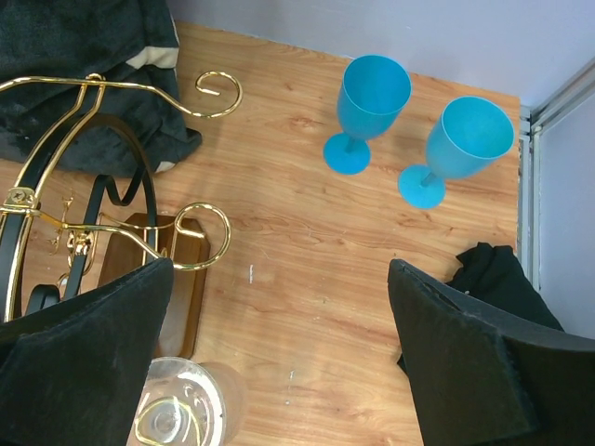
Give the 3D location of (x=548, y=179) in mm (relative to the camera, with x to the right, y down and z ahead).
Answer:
(425, -69, 600)

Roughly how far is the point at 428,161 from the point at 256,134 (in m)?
0.265

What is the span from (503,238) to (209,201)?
1.460 feet

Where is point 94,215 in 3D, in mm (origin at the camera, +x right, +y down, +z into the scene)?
(-172, -5, 309)

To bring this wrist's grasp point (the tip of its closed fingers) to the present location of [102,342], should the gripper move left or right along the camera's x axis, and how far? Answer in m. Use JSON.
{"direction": "left", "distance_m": 0.045}

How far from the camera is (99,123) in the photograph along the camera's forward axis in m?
0.298

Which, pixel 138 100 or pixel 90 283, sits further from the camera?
pixel 90 283

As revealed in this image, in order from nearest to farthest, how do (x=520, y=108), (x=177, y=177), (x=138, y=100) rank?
(x=138, y=100) < (x=177, y=177) < (x=520, y=108)

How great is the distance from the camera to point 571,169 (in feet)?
1.813

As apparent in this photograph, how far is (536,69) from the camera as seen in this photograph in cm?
57.1

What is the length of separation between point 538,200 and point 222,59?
586 millimetres

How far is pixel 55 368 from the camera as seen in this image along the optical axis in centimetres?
7.7

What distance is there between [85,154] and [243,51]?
329 mm

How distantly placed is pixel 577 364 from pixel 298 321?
0.452 m

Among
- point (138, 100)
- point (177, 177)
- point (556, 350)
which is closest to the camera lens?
point (556, 350)

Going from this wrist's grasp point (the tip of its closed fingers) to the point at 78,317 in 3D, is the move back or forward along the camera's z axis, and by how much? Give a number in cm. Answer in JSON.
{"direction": "back", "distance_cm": 6.3}

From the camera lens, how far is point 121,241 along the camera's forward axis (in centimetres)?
49.9

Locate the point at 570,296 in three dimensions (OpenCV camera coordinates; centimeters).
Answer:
(38.4, 10.6, 49.8)

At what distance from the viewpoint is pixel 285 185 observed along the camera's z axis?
0.550 metres

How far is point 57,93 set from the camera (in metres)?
0.371

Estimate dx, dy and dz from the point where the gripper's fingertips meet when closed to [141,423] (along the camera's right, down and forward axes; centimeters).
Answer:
(-7.9, 9.4, 5.1)

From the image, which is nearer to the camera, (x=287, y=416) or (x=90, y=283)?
(x=287, y=416)

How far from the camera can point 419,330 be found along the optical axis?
4.49 inches

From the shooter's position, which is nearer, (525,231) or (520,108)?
(525,231)

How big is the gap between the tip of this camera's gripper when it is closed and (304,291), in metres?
0.360

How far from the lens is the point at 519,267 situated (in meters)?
0.476

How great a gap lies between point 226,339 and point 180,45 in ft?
1.631
